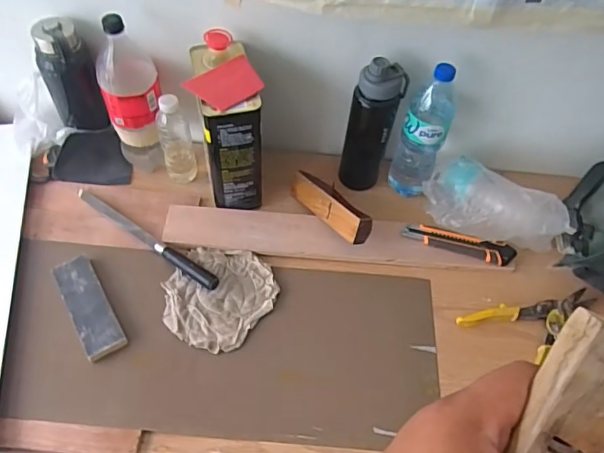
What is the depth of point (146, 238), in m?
0.855
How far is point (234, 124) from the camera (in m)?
0.808
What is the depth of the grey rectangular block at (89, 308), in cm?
77.9
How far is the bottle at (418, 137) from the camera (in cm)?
87.3
